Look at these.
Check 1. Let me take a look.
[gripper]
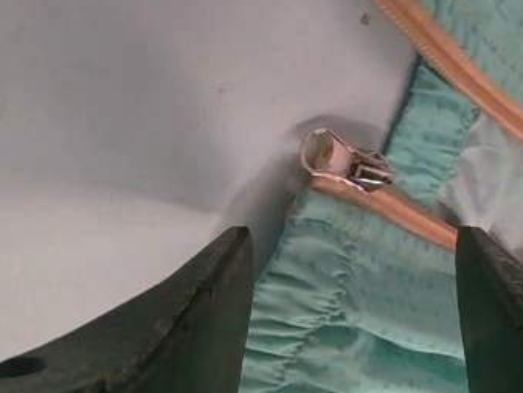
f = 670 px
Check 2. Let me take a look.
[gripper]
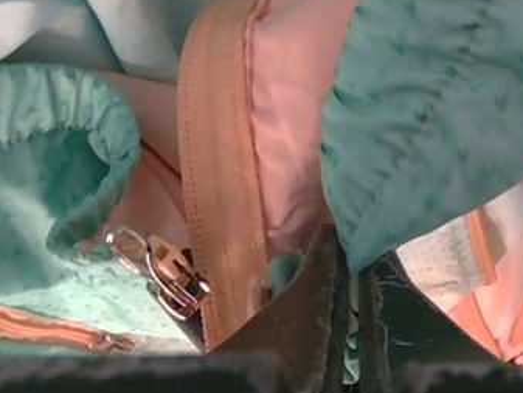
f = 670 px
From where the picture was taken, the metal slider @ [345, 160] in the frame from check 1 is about 16.0 cm away.
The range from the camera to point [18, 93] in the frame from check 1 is 12.5 cm.
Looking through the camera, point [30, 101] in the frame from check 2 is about 15.0 cm away.
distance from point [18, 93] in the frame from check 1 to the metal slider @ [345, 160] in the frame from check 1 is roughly 7.3 cm
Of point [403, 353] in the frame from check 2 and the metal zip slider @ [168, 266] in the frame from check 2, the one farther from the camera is the metal zip slider @ [168, 266] in the frame from check 2.
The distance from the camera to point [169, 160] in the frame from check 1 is 14.5 cm.
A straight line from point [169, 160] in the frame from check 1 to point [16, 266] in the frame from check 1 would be 3.8 cm long.
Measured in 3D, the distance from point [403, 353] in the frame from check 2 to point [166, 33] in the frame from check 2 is 10.9 cm.
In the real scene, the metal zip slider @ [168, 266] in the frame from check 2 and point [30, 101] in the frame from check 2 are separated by 4.6 cm, point to point.
